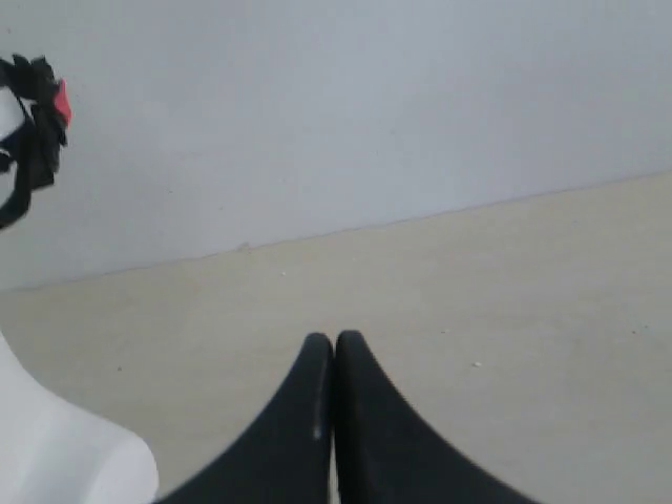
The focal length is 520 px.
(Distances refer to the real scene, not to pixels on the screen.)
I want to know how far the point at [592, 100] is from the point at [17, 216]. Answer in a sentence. The point at [592, 100] and the point at [17, 216] are 60.6 centimetres apart.
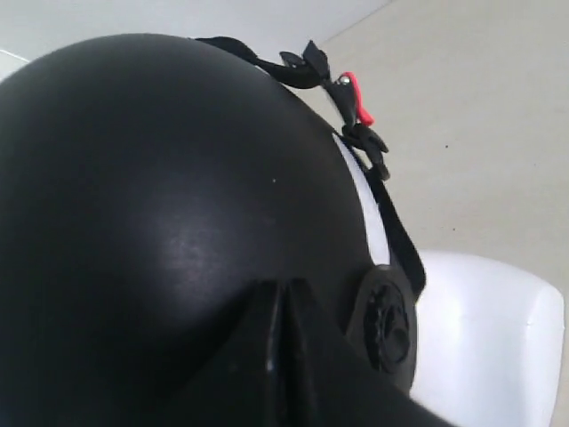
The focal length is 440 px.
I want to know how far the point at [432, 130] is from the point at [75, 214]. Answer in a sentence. The point at [432, 130] and the point at [75, 214] are 46.3 centimetres apart.
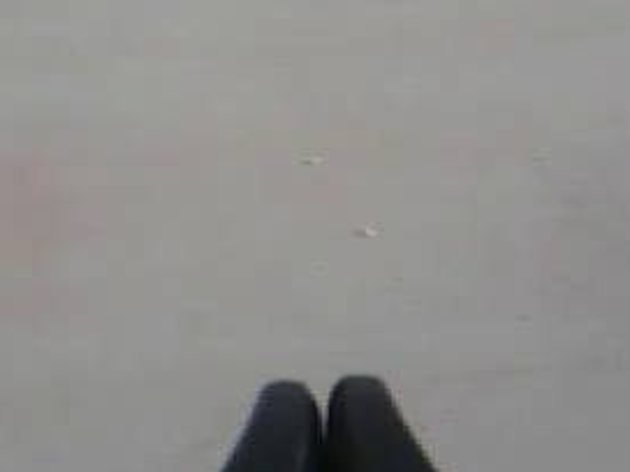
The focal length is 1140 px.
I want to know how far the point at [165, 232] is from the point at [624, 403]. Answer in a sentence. The point at [165, 232] and the point at [624, 403] are 17.8 centimetres apart.
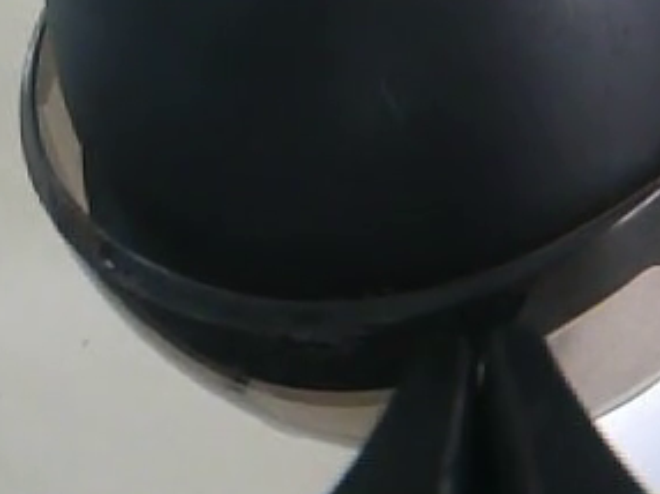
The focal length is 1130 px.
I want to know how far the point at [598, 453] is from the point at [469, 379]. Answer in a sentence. The point at [598, 453] and the point at [469, 379] are 1.7 centimetres apart.
